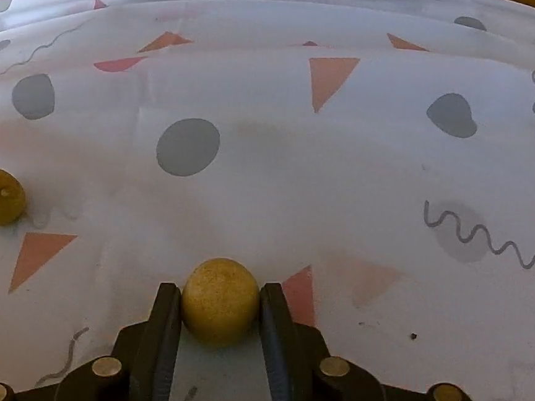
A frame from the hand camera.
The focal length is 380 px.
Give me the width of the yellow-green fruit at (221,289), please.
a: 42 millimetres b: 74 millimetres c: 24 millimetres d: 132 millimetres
c: 24 millimetres
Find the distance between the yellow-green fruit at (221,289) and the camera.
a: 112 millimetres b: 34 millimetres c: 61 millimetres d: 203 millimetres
a: 112 millimetres
